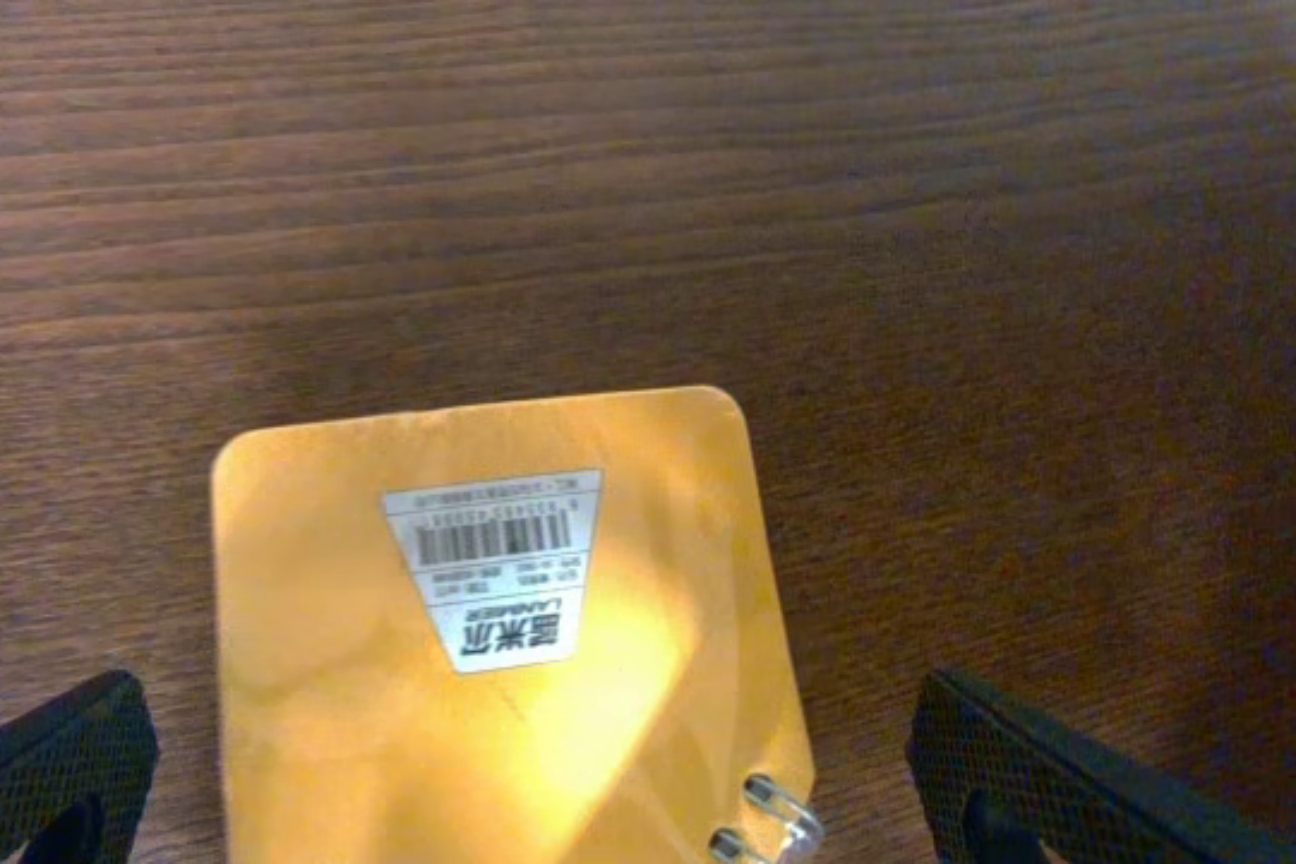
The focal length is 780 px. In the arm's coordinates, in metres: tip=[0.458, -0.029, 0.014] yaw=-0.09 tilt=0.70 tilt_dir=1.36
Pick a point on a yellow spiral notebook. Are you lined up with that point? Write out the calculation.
Yellow spiral notebook: pixel (510, 699)
Where the gripper would land if lowered vertically: (526, 700)
Error right in the image ≈ -0.002 m
Error up in the image ≈ 0.000 m
Image right, in the arm's axes = (cos(yaw), sin(yaw)) = (cos(-0.09), sin(-0.09)) = (0.996, -0.090)
Image up, in the arm's axes = (-sin(yaw), cos(yaw)) = (0.090, 0.996)
Move = error right × image right + error up × image up = -0.002 × (0.996, -0.090) + 0.000 × (0.090, 0.996) = (-0.002, 0.000) m
New position = tip + move = (0.458, -0.029) + (-0.002, 0.000) = (0.456, -0.029) m
Distance to move = √((-0.002)² + 0.000²) = 0.002 m
Lined up (within 0.02 m)? 0.002 < 0.02, so yes
